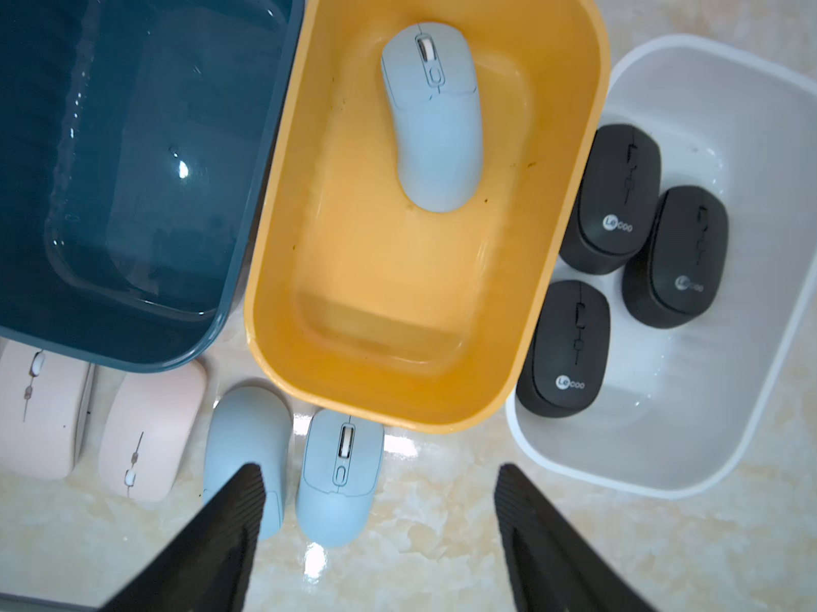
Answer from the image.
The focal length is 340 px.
Prompt: If the end effector travels 5 centimetres straight along where it's pointed, does it stop short of the yellow box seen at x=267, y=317? Yes or no?
Response: yes

Prompt: Left/right offset of the yellow box with respect to the end effector in centimetres? Tell me briefly.
Response: Looks like 7.1 centimetres to the left.

